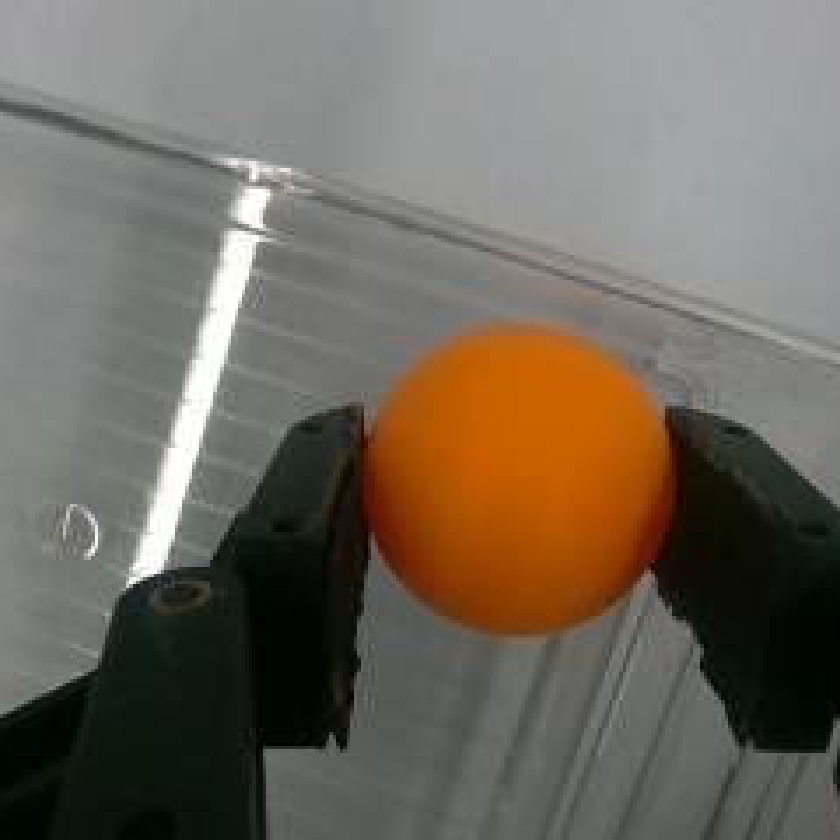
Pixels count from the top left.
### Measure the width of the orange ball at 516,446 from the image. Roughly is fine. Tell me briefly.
4 cm

